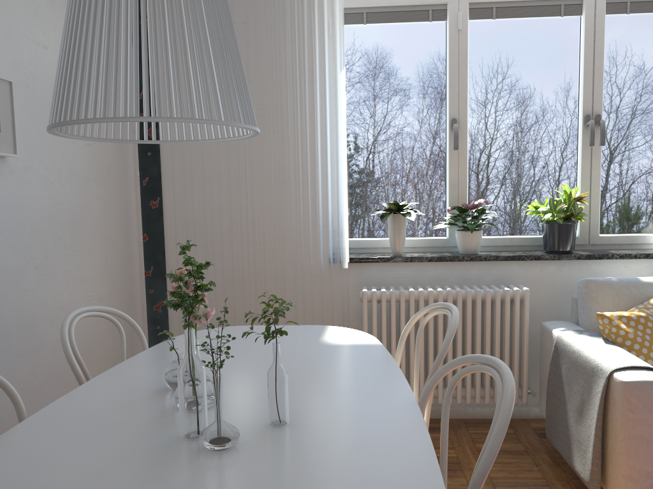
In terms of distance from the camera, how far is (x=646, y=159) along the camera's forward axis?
3281 mm

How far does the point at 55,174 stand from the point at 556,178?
2.66 meters

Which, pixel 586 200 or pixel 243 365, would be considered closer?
pixel 243 365

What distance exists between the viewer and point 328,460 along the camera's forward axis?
1082mm

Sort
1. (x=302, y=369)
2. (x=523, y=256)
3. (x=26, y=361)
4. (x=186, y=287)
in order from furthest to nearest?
(x=523, y=256), (x=26, y=361), (x=302, y=369), (x=186, y=287)

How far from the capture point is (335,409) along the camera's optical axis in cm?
134

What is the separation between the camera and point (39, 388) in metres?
2.23

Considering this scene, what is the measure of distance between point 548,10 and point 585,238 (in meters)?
1.32

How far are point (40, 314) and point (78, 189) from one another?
0.62m

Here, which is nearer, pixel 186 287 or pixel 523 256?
pixel 186 287

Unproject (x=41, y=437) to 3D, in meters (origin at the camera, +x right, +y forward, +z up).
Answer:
(-0.62, 1.22, -0.39)

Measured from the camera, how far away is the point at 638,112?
3.26m

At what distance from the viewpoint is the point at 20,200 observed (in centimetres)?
212

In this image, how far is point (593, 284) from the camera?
110 inches

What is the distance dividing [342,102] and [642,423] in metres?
2.02

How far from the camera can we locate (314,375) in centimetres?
160

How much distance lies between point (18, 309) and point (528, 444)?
243cm

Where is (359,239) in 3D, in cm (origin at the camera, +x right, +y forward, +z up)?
(20, 339, 9)

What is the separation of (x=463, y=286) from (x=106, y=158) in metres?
1.98

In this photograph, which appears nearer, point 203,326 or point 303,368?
point 303,368

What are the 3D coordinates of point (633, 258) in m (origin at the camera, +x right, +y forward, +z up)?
(1.66, 3.06, -0.02)

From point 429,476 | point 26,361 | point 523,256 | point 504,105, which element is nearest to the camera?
point 429,476

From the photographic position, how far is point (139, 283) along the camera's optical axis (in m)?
3.26
